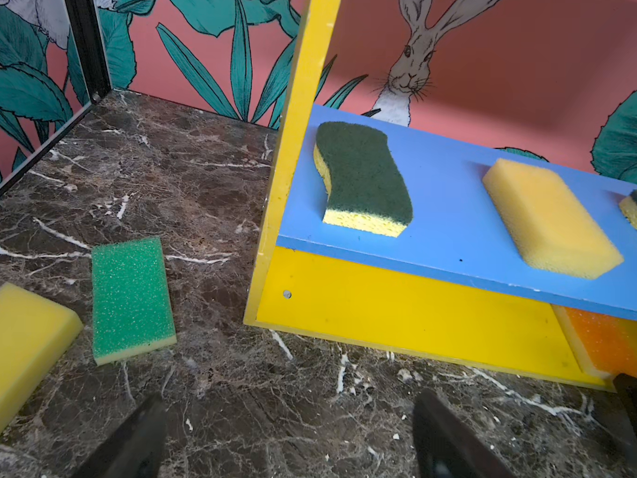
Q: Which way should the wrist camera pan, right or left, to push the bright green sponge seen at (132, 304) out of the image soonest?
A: Right
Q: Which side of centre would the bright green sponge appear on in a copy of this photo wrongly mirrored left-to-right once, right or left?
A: Right
